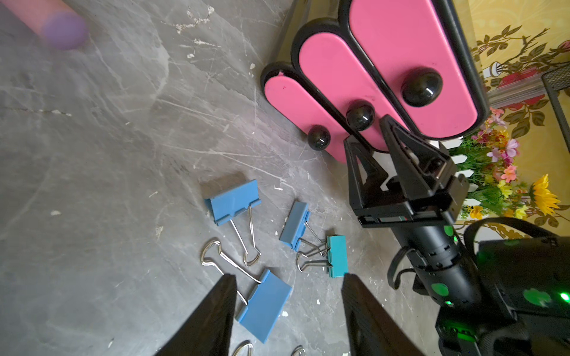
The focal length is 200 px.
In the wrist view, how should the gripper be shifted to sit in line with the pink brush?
Needs 6 inches left and 4 inches up to point at the pink brush.

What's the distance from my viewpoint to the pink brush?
Looks like 5 inches.

